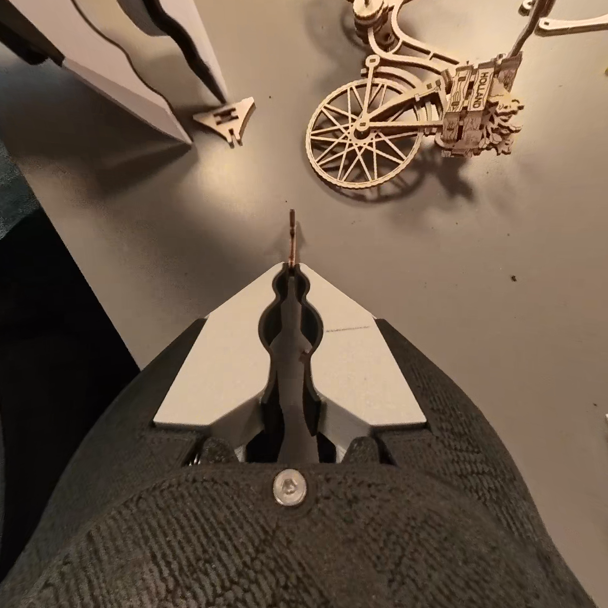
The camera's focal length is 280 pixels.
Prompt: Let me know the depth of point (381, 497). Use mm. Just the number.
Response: 51

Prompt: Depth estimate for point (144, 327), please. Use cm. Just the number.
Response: 15.2

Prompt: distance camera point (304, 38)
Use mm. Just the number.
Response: 186

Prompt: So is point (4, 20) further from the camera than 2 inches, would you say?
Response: yes

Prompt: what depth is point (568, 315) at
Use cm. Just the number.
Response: 15.5

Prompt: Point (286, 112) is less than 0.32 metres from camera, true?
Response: yes

